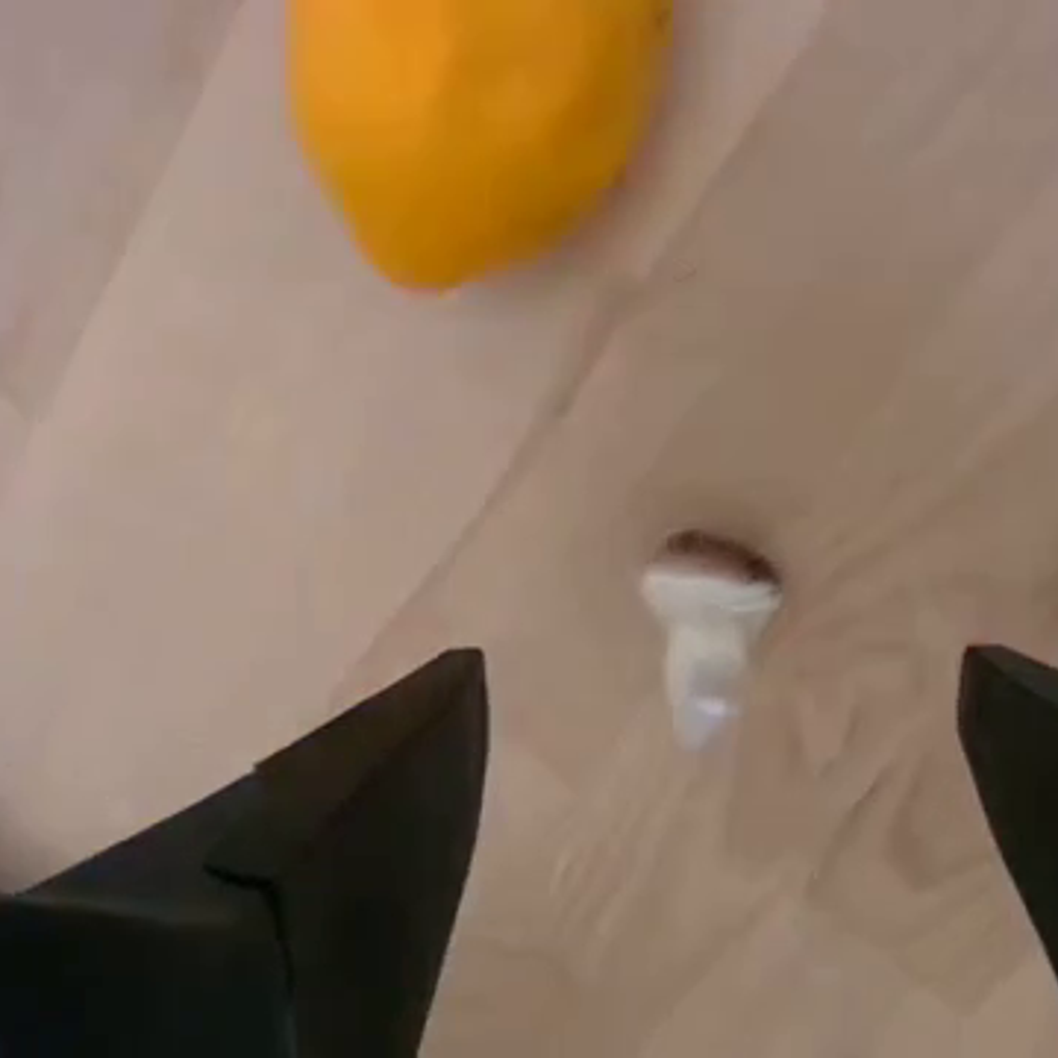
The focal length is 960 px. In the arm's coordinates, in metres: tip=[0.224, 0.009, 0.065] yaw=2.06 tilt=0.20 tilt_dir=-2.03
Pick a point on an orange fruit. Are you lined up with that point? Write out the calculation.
Orange fruit: at (471, 119)
Spot straight below the gripper: (733, 567)
Error right in the picture ≈ -0.035 m
Error up in the picture ≈ 0.072 m
Picture right, in the arm's axes = (cos(yaw), sin(yaw)) = (cos(2.06), sin(2.06)) = (-0.470, 0.883)
Picture up, in the arm's axes = (-sin(yaw), cos(yaw)) = (-0.883, -0.470)
Move = error right * picture right + error up * picture up = -0.035 * (-0.470, 0.883) + 0.072 * (-0.883, -0.470) = (-0.047, -0.065) m
Goal = tip + move = (0.224, 0.009) + (-0.047, -0.065) = (0.177, -0.056) m
Distance to move = sqrt((-0.047)^2 + (-0.065)^2) = 0.080 m
Lined up (within 0.02 m)? 0.080 >= 0.02, so no
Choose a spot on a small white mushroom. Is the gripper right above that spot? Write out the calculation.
Small white mushroom: at (709, 636)
Spot straight below the gripper: (733, 567)
Error right in the picture ≈ -0.004 m
Error up in the picture ≈ -0.015 m
Picture right, in the arm's axes = (cos(yaw), sin(yaw)) = (cos(2.06), sin(2.06)) = (-0.470, 0.883)
Picture up, in the arm's axes = (-sin(yaw), cos(yaw)) = (-0.883, -0.470)
Move = error right * picture right + error up * picture up = -0.004 * (-0.470, 0.883) + (-0.015) * (-0.883, -0.470) = (0.015, 0.004) m
Goal = tip + move = (0.224, 0.009) + (0.015, 0.004) = (0.239, 0.013) m
Distance to move = sqrt(0.015^2 + 0.004^2) = 0.016 m
Lined up (within 0.02 m)? 0.016 < 0.02, so yes
